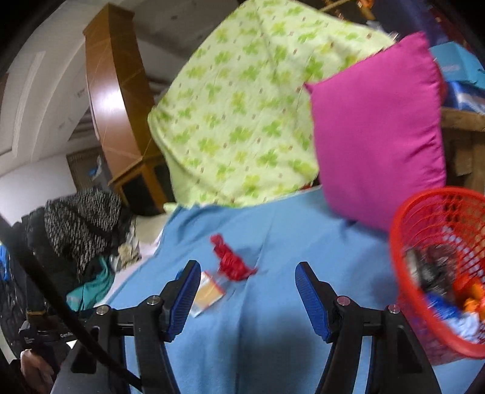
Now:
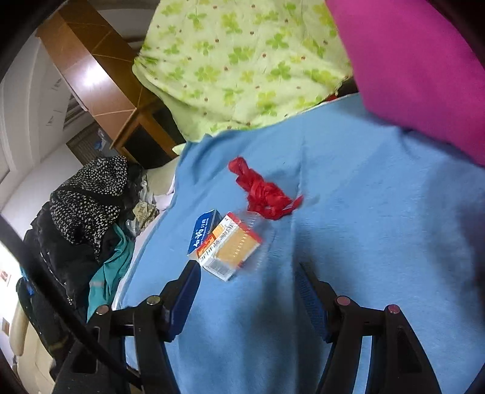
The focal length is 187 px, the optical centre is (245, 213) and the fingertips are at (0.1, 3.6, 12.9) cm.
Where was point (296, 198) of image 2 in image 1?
[253, 269]
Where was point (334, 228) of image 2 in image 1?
[274, 291]
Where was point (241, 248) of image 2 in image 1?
[209, 296]
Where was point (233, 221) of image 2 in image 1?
[206, 276]
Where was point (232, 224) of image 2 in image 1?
[205, 279]
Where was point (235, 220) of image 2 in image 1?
[208, 276]
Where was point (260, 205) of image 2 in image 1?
[227, 270]
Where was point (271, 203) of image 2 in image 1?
[235, 269]
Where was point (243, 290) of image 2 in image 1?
[205, 325]
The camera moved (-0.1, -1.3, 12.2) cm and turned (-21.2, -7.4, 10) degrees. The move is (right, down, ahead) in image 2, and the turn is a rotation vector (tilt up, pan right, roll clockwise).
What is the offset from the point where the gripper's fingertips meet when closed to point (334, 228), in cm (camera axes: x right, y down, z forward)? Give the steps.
In image 1: (274, 291)
Lens distortion: too large to triangulate
Depth by eye ≈ 20.7 cm
Right of the camera ≈ 10.8 cm
Down from the camera ≈ 1.7 cm
From the fingertips = (right, down, depth) - fingertips = (10.8, 1.7, 20.7) - (0.1, 3.6, 12.9) = (10.7, -1.9, 7.8) cm
Would the fingertips close on that exact spot? no
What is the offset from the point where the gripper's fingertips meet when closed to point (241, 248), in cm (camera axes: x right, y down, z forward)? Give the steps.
In image 1: (209, 296)
Lens distortion: too large to triangulate
Depth by eye ≈ 24.6 cm
Right of the camera = (x - centre x) × depth / focal length = (241 - 245) × 24.6 / 187 = -0.5 cm
Down from the camera = (y - centre y) × depth / focal length = (248 - 213) × 24.6 / 187 = 4.6 cm
From the fingertips = (right, down, depth) - fingertips = (-0.5, 4.6, 24.6) - (0.1, 3.6, 12.9) = (-0.6, 1.0, 11.7) cm
Would the fingertips close on that exact spot? no
